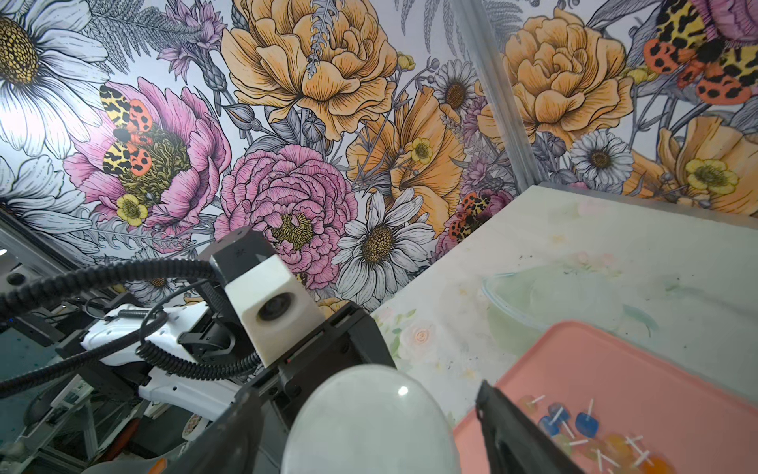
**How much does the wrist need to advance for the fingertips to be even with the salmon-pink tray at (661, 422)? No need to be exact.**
Counting only the direction the gripper points, the salmon-pink tray at (661, 422) is ahead of the jaw tips by 12 centimetres.

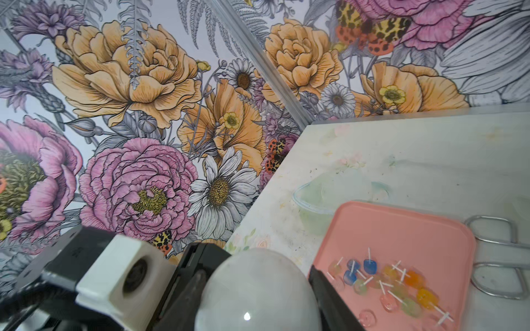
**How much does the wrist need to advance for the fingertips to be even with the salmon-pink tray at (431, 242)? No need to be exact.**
Counting only the direction the gripper points, the salmon-pink tray at (431, 242) is ahead of the jaw tips by 16 centimetres.

